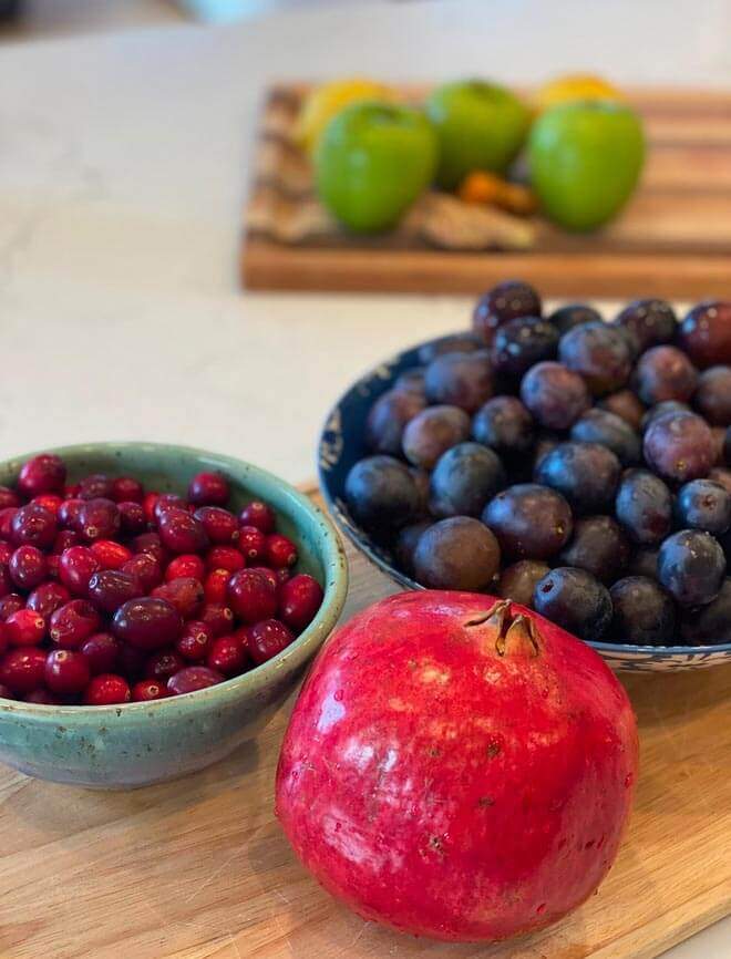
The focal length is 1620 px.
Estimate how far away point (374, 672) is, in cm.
49.5
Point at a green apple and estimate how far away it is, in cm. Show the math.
Position in the image: (585, 161)
Edges: (565, 228), (604, 100)
Size in the image = √((604 − 565)² + (228 − 100)²) = 134 px
True size ≈ 7.6 cm
Distance = focal length × true size / size in the image = 1620 × 7.6 / 134 = 91.9 cm
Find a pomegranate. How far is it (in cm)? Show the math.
Position in the image: (459, 767)
Edges: (289, 724), (628, 811)
Size in the image = √((628 − 289)² + (811 − 724)²) = 350 px
True size ≈ 10.5 cm
Distance = focal length × true size / size in the image = 1620 × 10.5 / 350 = 48.6 cm
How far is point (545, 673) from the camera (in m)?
0.49
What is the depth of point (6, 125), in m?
1.08
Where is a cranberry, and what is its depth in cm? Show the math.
Position in the image: (147, 622)
Edges: (112, 621), (182, 624)
Size in the image = √((182 − 112)² + (624 − 621)²) = 70 px
True size ≈ 2.3 cm
Distance = focal length × true size / size in the image = 1620 × 2.3 / 70 = 53.2 cm
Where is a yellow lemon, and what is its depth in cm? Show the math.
Position in the image: (333, 105)
Edges: (295, 129), (381, 83)
Size in the image = √((381 − 295)² + (129 − 83)²) = 98 px
True size ≈ 6.1 cm
Distance = focal length × true size / size in the image = 1620 × 6.1 / 98 = 100.8 cm
